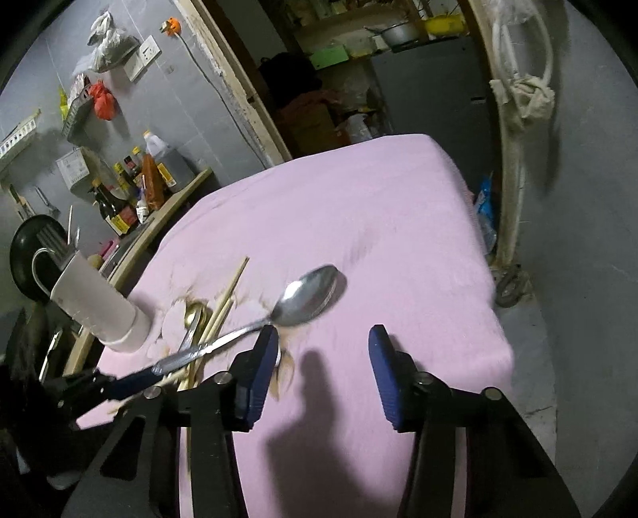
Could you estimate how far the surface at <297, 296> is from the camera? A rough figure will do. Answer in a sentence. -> The distance between the lens and the surface at <297, 296> is 16 centimetres.
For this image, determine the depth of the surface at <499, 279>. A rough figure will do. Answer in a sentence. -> The surface at <499, 279> is at a depth of 80 centimetres.
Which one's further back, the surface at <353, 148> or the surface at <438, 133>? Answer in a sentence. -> Depth comparison of the surface at <353, 148> and the surface at <438, 133>: the farther is the surface at <438, 133>.
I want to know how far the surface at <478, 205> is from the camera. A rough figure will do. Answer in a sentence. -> Measured from the camera, the surface at <478, 205> is 89 centimetres away.
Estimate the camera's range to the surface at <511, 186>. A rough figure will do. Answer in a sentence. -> The distance between the camera and the surface at <511, 186> comes out to 58 centimetres.
